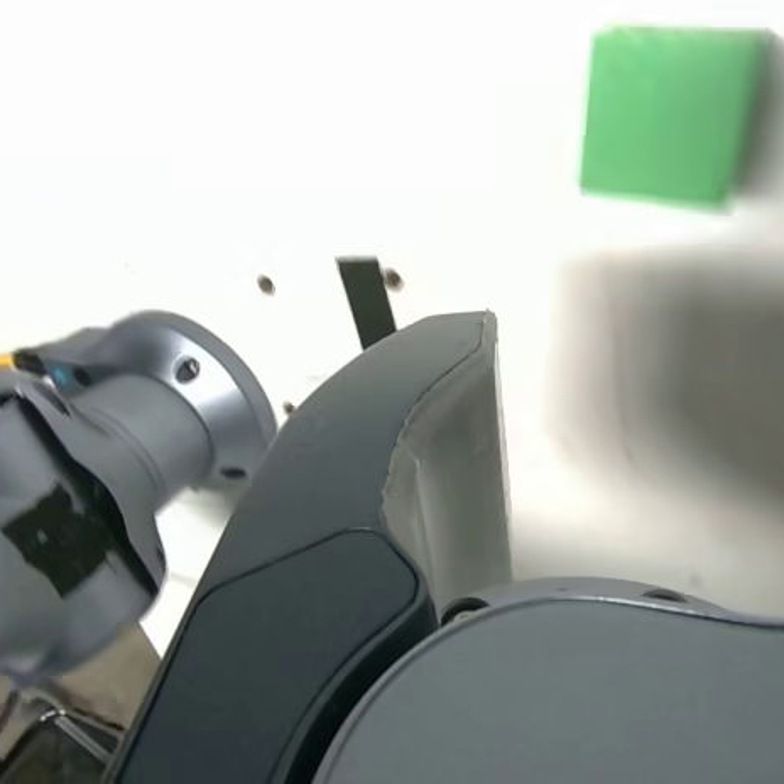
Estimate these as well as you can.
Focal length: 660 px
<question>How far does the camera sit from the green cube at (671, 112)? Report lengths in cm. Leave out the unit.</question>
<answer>16.1</answer>
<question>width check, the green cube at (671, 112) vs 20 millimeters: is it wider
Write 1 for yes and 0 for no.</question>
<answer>1</answer>
